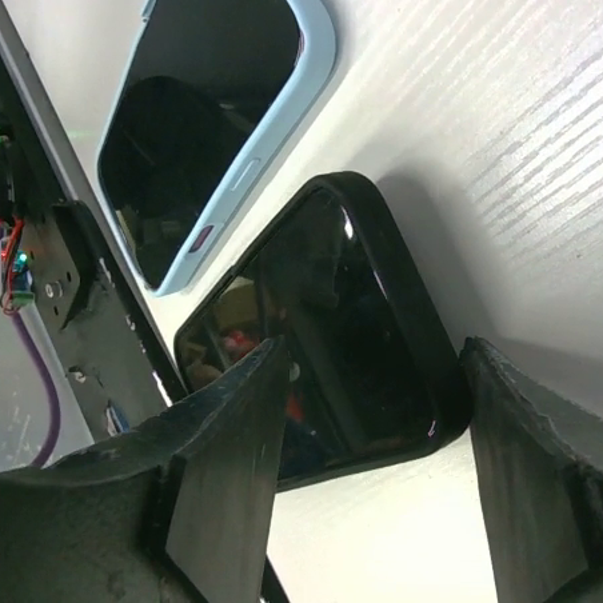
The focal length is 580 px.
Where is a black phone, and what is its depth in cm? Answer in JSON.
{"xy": [352, 323], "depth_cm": 15.7}
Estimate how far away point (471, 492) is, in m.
0.16
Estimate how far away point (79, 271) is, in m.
0.30
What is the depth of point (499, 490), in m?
0.10
